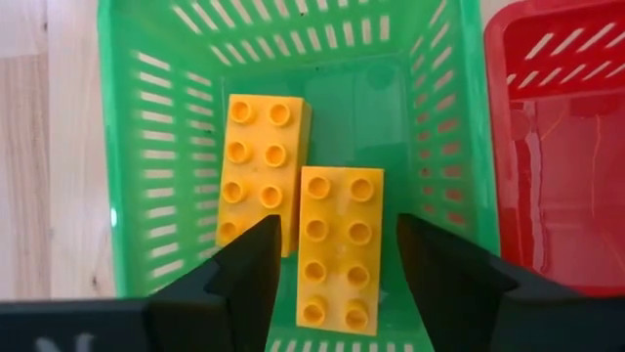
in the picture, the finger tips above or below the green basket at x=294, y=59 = below
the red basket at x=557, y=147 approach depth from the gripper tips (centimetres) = 2.4
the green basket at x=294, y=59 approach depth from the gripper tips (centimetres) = 5.1
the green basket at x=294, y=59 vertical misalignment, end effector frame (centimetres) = 5.4 up
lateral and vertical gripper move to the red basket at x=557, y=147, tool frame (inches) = 3.4 right; 0.9 up
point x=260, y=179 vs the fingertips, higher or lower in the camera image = higher
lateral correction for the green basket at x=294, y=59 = left
